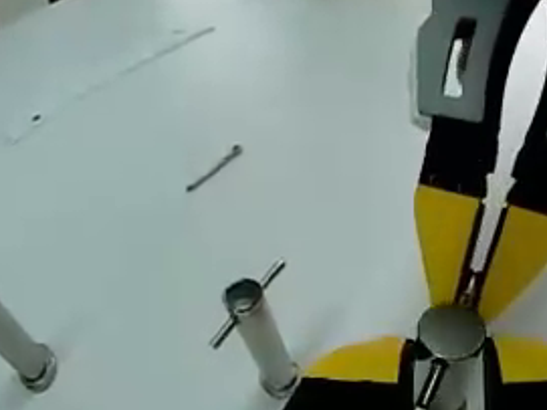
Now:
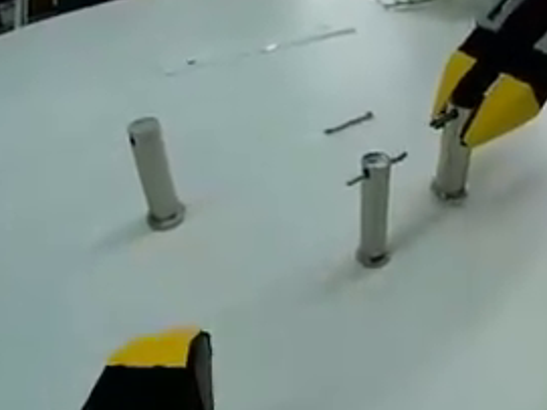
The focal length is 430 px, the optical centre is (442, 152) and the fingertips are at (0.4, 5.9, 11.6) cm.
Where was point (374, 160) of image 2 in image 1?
[241, 303]
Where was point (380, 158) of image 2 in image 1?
[247, 297]
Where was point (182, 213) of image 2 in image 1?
[52, 363]
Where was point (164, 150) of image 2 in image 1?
out of view
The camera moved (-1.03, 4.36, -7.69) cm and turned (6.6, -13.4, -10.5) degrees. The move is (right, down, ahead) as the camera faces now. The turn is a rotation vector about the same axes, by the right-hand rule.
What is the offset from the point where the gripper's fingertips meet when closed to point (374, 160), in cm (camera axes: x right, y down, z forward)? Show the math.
Match in image 1: (241, 303)
Lens distortion: large, but it has little effect on this depth
Corrected for the turn = (241, 303) rotated by (-6.6, 13.4, 10.5) degrees = (321, 316)
Parallax in y = 316 − 160 = 156 px
Pixels from centre = 316 − 152 = 164 px
Depth = (focal length × move down − pixels from centre × move ahead) / parallax = (430 × 4.36 − 164 × (-7.69)) / 156 = (1874.8 − (-1261.16)) / 156 = 3135.96 / 156 = 20.1 cm
Right of the camera = (x − centre x) × depth / focal length = (374 − 442) × 20.1 / 430 = -3.2 cm
Down from the camera = (y − centre y) × depth / focal length = (160 − 152) × 20.1 / 430 = 0.4 cm
From the fingertips = (right, down, depth) − fingertips = (-3.2, 0.4, 20.1) − (0.4, 5.9, 11.6) = (-3.6, -5.5, 8.5) cm
Between the fingers? no
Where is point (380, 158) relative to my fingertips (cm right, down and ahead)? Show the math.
Match in image 1: (247, 297)
Lens distortion: large, but it has little effect on this depth
Corrected for the turn = (247, 297) rotated by (-6.6, 13.4, 10.5) degrees = (327, 312)
Parallax in y = 312 − 158 = 154 px
Pixels from centre = 312 − 152 = 160 px
Depth = (focal length × move down − pixels from centre × move ahead) / parallax = (430 × 4.36 − 160 × (-7.69)) / 154 = (1874.8 − (-1230.4)) / 154 = 3105.2 / 154 = 20.2 cm
Right of the camera = (x − centre x) × depth / focal length = (380 − 442) × 20.2 / 430 = -2.9 cm
Down from the camera = (y − centre y) × depth / focal length = (158 − 152) × 20.2 / 430 = 0.3 cm
From the fingertips = (right, down, depth) − fingertips = (-2.9, 0.3, 20.2) − (0.4, 5.9, 11.6) = (-3.3, -5.6, 8.6) cm
Between the fingers? no
